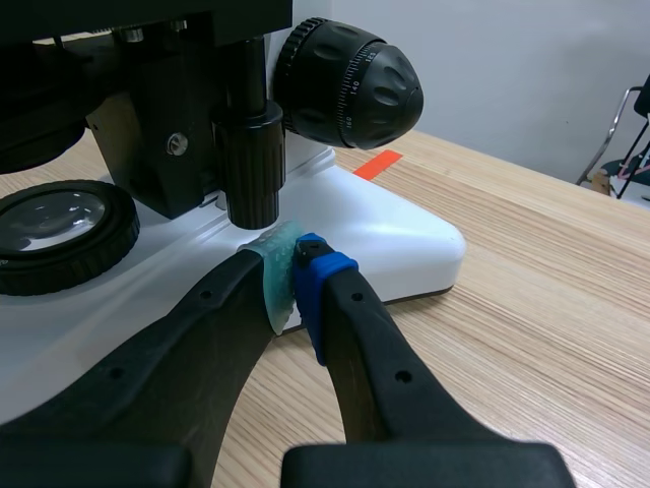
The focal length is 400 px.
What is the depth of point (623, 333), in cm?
24.2
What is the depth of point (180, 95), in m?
0.150
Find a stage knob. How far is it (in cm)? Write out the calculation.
Location: (346, 88)
Edges: (276, 66), (422, 110)
Apparent size = √((422 - 276)² + (110 - 66)²) = 152 px
Actual size ≈ 6.7 cm
Depth = focal length · actual size / apparent size = 400 · 6.7 / 152 = 17.6 cm
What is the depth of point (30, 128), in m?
0.112
